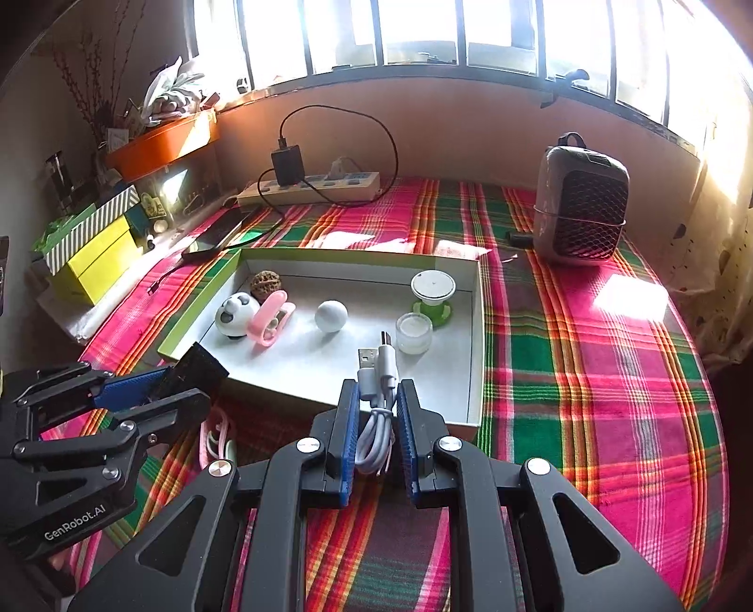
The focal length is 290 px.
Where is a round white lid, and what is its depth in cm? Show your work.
Position in the image: (429, 283)
Opposite edges: (411, 284), (455, 284)
Apparent size = 455 - 411 = 44 px
Real size: about 3.4 cm
Distance from the camera = focal length * real size / apparent size = 290 * 3.4 / 44 = 22.4 cm
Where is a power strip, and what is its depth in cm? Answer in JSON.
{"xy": [356, 185], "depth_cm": 41.2}
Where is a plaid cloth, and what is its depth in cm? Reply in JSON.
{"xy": [607, 396], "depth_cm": 16.3}
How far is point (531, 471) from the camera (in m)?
0.062
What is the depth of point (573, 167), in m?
0.202
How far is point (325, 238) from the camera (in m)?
0.343
